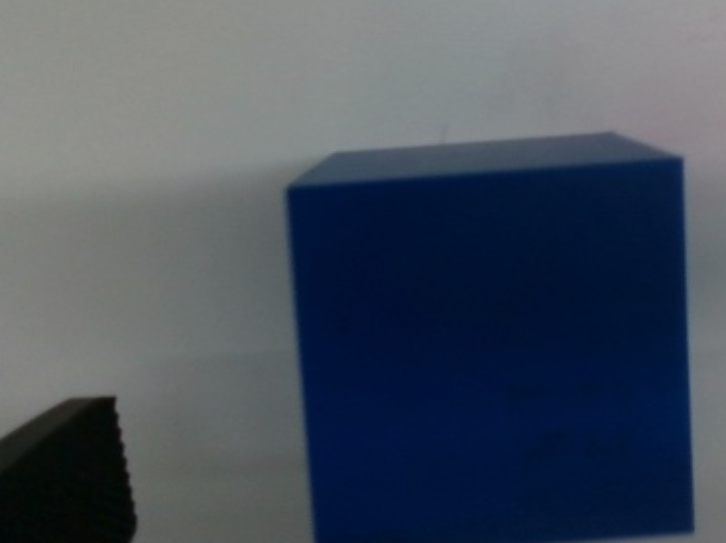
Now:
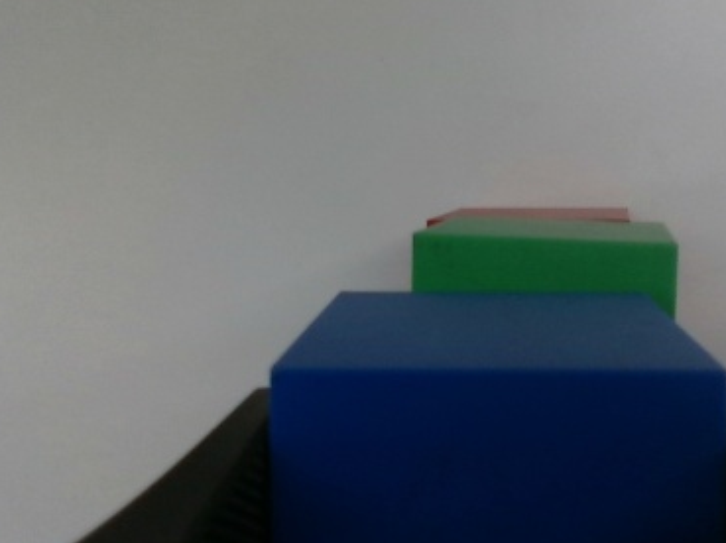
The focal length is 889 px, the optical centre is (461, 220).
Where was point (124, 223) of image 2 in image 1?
out of view
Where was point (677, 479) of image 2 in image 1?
moved
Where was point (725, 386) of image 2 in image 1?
on the gripper
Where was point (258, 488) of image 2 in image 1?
on the gripper
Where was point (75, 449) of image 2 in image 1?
out of view
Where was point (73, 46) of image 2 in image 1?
out of view
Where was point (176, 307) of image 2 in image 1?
out of view
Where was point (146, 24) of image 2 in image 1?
out of view
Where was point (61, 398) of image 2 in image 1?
out of view
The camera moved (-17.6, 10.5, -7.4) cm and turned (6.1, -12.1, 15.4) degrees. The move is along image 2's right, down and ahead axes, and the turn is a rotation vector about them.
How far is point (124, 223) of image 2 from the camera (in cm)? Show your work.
Same point in image 1: out of view, so can't triangulate
Depth ~ 27.1 cm
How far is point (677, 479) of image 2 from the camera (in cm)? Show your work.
Same point in image 1: it moved, so can't triangulate
Depth ~ 10.8 cm
